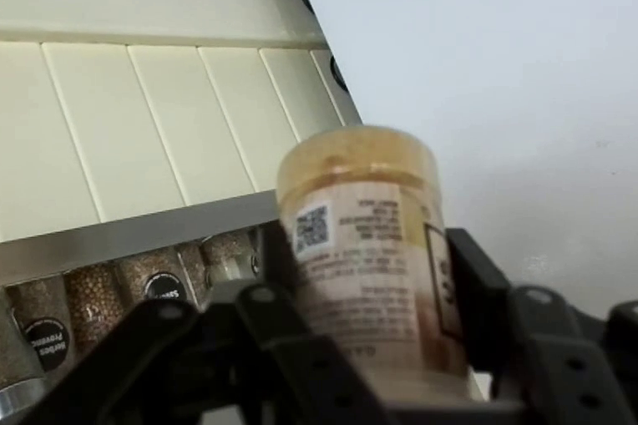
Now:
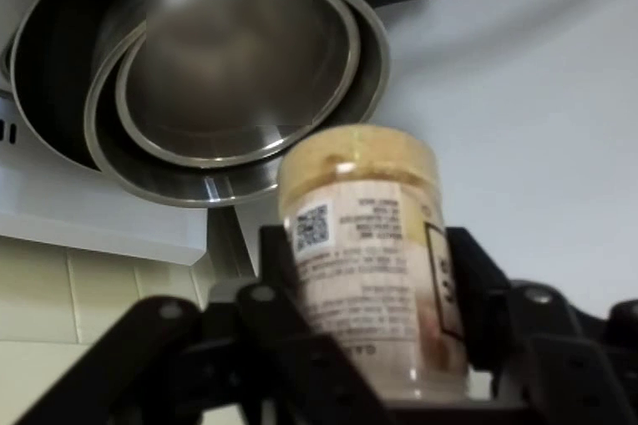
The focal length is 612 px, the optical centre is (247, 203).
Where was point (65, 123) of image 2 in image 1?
out of view
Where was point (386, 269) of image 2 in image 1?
moved
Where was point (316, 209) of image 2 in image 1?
moved
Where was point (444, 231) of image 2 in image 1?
on the gripper
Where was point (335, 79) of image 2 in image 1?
out of view
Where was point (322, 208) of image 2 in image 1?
moved
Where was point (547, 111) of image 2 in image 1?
out of view
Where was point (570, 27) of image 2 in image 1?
out of view
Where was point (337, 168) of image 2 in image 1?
moved
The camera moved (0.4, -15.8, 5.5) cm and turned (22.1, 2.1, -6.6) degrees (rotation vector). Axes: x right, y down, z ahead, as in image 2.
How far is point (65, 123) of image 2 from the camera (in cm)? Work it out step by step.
Match in image 1: out of view, so can't triangulate
Depth: about 49.0 cm
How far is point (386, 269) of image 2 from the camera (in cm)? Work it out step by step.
Match in image 1: it moved, so can't triangulate
Depth: about 13.6 cm
